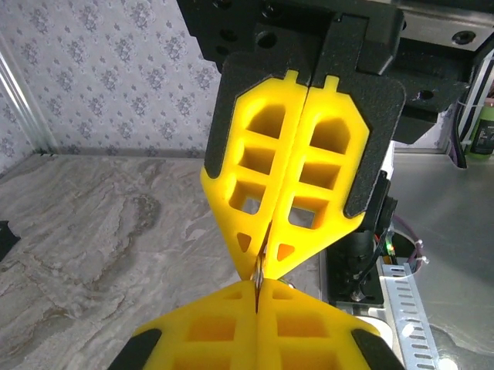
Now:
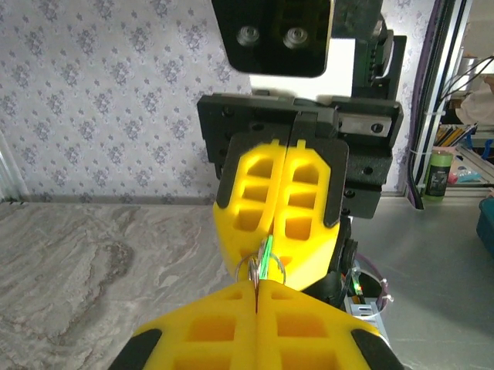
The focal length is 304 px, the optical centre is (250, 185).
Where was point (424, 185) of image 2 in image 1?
[469, 141]
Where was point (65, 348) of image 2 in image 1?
[100, 293]
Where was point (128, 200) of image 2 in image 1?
[153, 153]
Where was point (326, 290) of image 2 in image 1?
[358, 250]
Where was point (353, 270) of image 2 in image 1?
[387, 230]
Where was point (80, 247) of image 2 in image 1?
[108, 198]
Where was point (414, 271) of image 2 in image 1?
[452, 233]
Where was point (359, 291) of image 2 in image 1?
[391, 252]
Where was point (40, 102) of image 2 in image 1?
[61, 49]
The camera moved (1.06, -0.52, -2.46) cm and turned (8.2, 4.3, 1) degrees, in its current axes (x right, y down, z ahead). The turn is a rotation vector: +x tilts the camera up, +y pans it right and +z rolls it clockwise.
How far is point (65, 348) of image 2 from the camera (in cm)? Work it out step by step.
Match in image 1: (100, 293)
Lens distortion: small
With the camera's turn undone = (100, 293) rotated by (-8.2, -4.3, -1) degrees = (62, 354)
Parallax in y = 354 - 348 = 6 px, too small to triangulate
Depth by eye ≈ 40.8 cm
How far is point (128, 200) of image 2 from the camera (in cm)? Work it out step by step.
Match in image 1: (153, 153)
Lens distortion: small
With the camera's turn undone = (153, 153) rotated by (-8.2, -4.3, -1) degrees = (127, 198)
Parallax in y = 198 - 200 = -2 px, too small to triangulate
Depth by eye ≈ 82.1 cm
